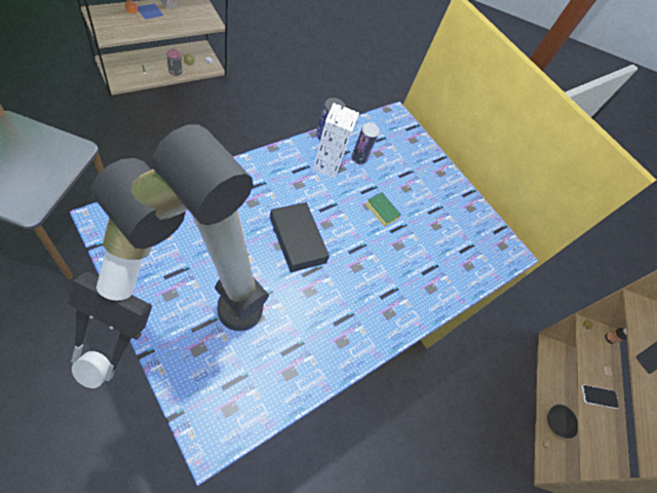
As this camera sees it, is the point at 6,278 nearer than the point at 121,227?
No

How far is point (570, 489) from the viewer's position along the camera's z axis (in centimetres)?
181.7

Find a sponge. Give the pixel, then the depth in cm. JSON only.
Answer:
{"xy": [383, 209], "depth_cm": 127.6}

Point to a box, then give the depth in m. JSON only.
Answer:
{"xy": [299, 236], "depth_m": 1.150}

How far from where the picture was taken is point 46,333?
183.1 cm

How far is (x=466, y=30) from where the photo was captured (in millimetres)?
1283

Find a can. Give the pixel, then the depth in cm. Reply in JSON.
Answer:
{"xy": [364, 143], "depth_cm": 129.1}

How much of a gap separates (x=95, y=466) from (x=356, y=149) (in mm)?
1489

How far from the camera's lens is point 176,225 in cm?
60.8

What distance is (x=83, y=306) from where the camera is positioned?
0.653 m

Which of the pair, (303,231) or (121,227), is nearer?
(121,227)

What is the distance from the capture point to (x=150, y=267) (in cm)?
107.1

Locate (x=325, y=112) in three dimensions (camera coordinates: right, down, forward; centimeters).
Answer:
(-0.7, -39.1, 129.4)

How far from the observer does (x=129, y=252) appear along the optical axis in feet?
1.936

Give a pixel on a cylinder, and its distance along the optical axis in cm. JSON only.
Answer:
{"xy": [90, 369], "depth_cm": 70.1}

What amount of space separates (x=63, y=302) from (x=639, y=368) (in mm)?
2327

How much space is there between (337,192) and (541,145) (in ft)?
1.914

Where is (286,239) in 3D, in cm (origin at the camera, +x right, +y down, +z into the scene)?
(-10.7, -1.7, 113.8)

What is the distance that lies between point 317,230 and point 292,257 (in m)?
0.109

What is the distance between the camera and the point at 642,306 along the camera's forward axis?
71.34 inches

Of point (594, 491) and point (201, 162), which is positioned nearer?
point (201, 162)
